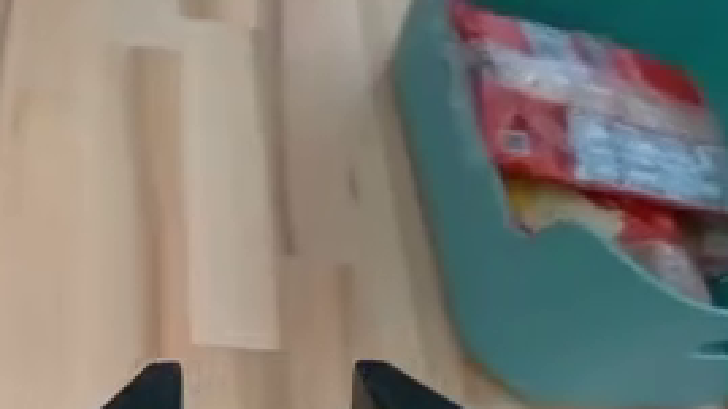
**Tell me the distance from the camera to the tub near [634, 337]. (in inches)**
roughly 14.1 inches

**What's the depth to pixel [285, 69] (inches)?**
roughly 19.5 inches

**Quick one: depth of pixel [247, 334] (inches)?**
roughly 15.2 inches

